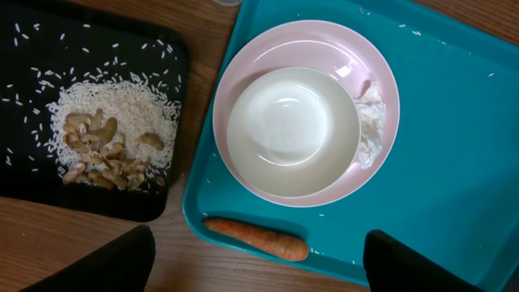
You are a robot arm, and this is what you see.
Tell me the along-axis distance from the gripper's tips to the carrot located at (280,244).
The carrot located at (280,244) is 14.4 centimetres ahead.
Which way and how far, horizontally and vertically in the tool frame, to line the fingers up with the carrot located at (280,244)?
The in-plane displacement from the gripper axis to the carrot located at (280,244) amounts to 2.3 centimetres right and 15.5 centimetres down.
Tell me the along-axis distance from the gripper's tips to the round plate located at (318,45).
The round plate located at (318,45) is 20.2 centimetres ahead.
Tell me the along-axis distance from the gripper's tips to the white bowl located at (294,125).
The white bowl located at (294,125) is 18.8 centimetres ahead.
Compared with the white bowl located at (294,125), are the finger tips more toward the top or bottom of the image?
The finger tips are closer to the bottom edge than the white bowl located at (294,125).
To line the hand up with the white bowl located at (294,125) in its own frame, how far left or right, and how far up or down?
Aligning the claw with the white bowl located at (294,125) in the gripper's frame takes 3.6 centimetres right and 3.0 centimetres down.
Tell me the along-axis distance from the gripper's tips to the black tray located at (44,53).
The black tray located at (44,53) is 19.9 centimetres ahead.
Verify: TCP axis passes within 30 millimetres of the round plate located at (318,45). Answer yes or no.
no
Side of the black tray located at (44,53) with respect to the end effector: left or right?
The black tray located at (44,53)? left.
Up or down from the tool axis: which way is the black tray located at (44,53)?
To aim directly at the black tray located at (44,53), the end effector must shift, in its own frame, up.
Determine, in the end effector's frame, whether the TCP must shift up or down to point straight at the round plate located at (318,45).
To aim directly at the round plate located at (318,45), the end effector must shift, in its own frame, up.
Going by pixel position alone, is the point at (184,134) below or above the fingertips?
The point at (184,134) appears above the fingertips in the frame.
